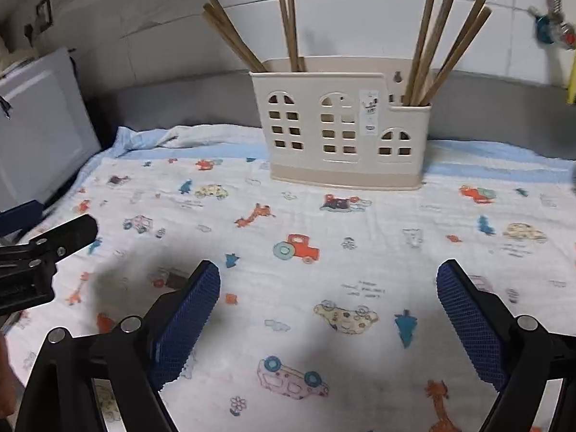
Question: For the cream plastic utensil holder @ (336, 124), is its width over 11 in?
Answer: No.

Question: Depth reading at the cream plastic utensil holder @ (336, 124) in inches?
Answer: 12.3 in.

